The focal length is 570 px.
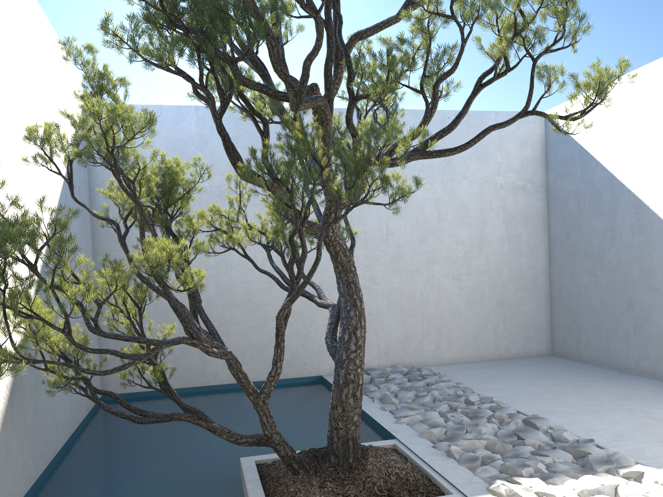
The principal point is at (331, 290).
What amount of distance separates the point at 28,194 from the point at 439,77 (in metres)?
2.56

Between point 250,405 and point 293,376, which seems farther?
point 293,376

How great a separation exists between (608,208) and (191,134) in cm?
411

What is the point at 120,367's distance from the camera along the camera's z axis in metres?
2.15

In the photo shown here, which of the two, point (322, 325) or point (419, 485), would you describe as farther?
point (322, 325)

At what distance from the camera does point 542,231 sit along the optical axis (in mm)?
6485

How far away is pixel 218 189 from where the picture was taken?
18.6 ft

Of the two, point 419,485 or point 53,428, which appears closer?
point 419,485

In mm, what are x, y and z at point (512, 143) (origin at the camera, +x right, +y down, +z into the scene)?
(2012, -1632, 6368)

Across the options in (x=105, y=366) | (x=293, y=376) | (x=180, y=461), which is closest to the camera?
(x=180, y=461)

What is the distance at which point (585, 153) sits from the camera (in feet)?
19.1

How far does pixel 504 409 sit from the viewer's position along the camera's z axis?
417 cm

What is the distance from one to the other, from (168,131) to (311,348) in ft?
8.43

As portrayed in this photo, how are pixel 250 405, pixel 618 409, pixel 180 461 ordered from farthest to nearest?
pixel 250 405
pixel 618 409
pixel 180 461

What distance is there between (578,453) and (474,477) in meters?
0.68

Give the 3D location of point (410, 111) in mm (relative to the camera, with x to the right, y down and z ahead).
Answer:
(843, -1897, 6086)

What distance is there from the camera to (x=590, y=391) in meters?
4.70

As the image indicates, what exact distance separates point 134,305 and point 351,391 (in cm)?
119

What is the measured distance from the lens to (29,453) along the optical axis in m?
3.13

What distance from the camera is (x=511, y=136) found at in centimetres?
637

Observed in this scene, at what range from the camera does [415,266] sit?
615 centimetres

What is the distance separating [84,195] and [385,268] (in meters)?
3.01

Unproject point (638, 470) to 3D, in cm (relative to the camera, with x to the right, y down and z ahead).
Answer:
(153, 90, 286)
